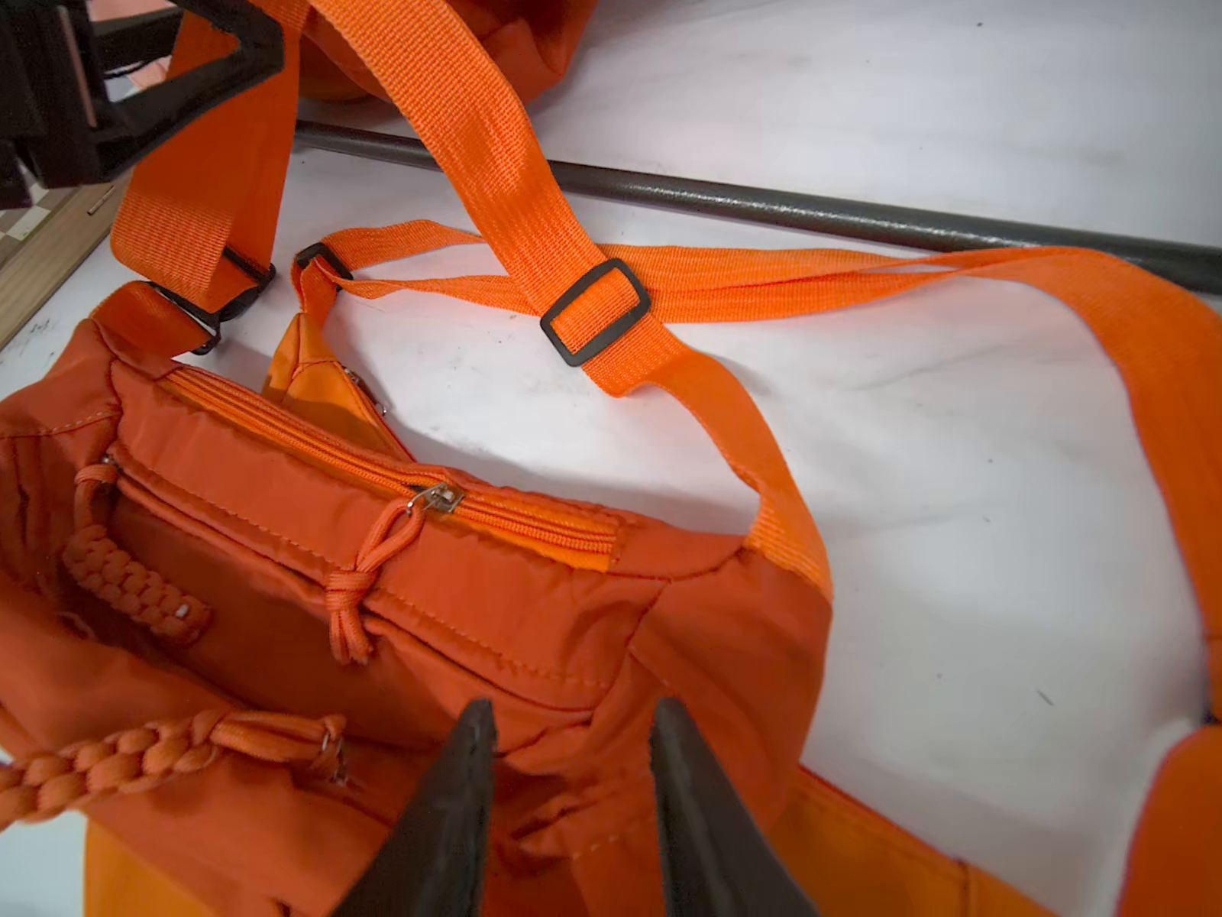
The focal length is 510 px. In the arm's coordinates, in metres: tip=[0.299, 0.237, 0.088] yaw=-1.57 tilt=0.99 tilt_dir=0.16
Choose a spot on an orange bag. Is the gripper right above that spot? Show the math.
Orange bag: at (186, 581)
Where the gripper would land: (615, 737)
Offset right in the picture: about -0.157 m
Offset up in the picture: about 0.046 m
Picture right, in the arm's axes = (cos(yaw), sin(yaw)) = (cos(-1.57), sin(-1.57)) = (0.001, -1.000)
Picture up, in the arm's axes = (-sin(yaw), cos(yaw)) = (1.000, 0.001)
Move = offset right * picture right + offset up * picture up = -0.157 * (0.001, -1.000) + 0.046 * (1.000, 0.001) = (0.046, 0.157) m
New position = tip + move = (0.299, 0.237) + (0.046, 0.157) = (0.345, 0.394) m
Length of the move = sqrt(0.046^2 + 0.157^2) = 0.164 m
Lined up (within 0.02 m)? 0.164 >= 0.02, so no
